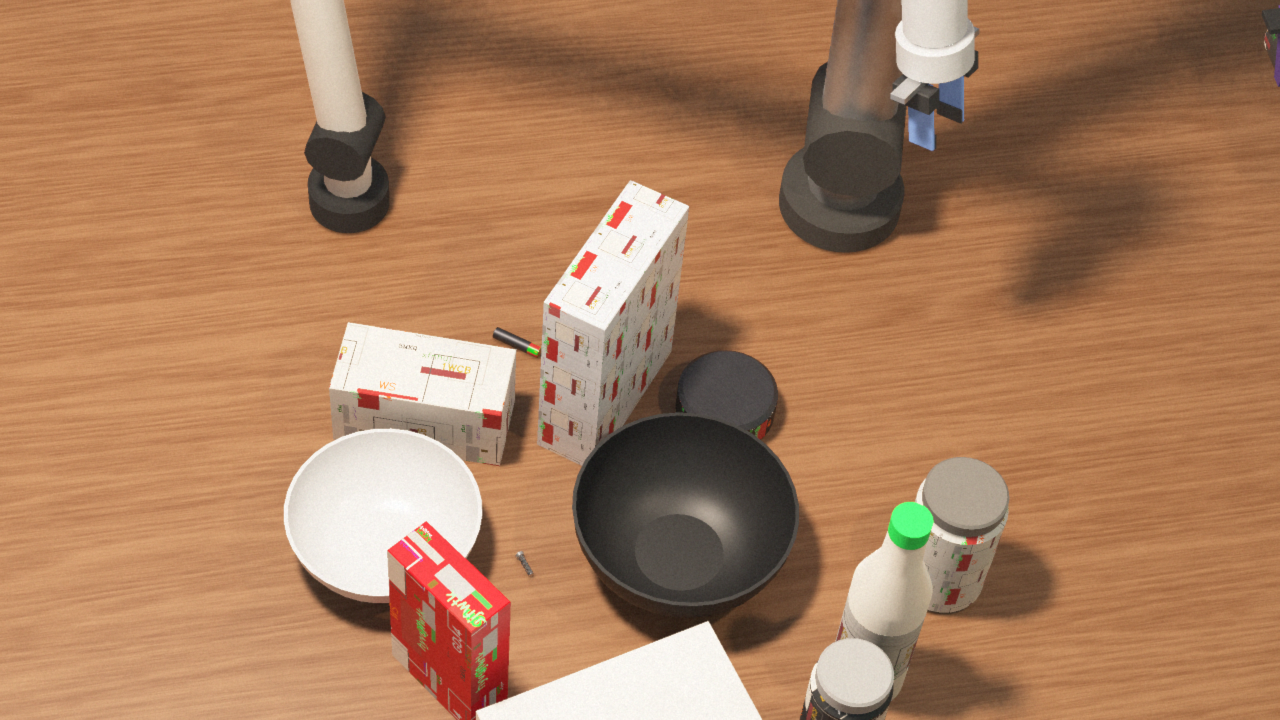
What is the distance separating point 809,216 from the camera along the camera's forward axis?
2043mm

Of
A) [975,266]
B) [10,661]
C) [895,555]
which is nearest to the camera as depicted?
[895,555]

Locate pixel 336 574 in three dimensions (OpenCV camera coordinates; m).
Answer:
(-0.242, 0.171, 1.825)

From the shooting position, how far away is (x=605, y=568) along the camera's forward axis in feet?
5.998

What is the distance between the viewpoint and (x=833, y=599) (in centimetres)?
185.3

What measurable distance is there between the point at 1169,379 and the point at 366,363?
0.702 m

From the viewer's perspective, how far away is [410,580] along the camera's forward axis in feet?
5.468

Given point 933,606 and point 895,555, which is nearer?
point 895,555

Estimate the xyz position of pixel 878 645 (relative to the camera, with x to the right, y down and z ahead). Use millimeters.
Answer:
(179, 215, 1717)

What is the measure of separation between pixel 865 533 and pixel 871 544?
1.1 centimetres

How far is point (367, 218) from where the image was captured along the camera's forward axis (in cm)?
203.0

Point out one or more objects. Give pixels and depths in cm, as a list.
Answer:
- bottle (892, 590): 167.0 cm
- can (729, 390): 192.5 cm

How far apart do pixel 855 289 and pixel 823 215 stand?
0.072 m

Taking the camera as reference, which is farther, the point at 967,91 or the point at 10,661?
the point at 967,91

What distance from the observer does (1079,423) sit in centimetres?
197.1

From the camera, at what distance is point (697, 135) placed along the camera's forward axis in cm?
213.7

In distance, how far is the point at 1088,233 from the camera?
6.881 ft

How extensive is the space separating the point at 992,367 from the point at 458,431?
477mm
